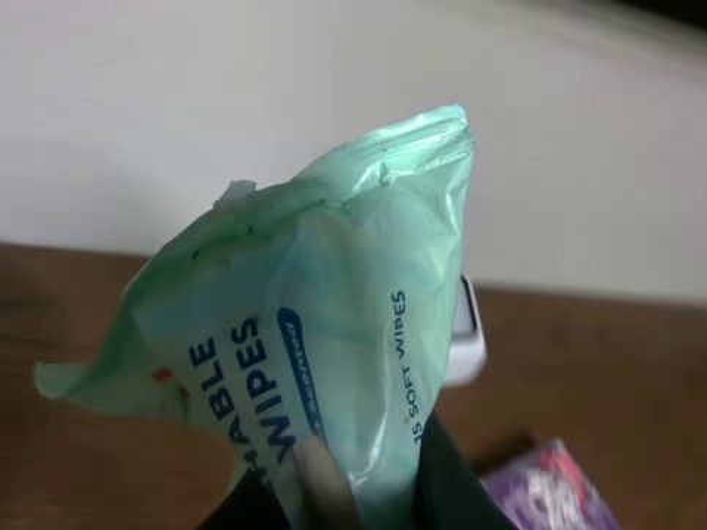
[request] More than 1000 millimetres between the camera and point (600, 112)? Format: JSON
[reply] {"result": false}
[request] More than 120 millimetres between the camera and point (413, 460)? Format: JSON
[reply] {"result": false}
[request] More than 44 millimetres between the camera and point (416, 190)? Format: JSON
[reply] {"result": true}
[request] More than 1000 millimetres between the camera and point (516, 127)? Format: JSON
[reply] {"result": false}
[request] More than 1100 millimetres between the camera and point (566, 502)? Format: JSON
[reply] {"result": false}
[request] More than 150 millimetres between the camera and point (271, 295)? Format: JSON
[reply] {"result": false}
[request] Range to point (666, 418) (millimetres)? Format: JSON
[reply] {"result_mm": 645}
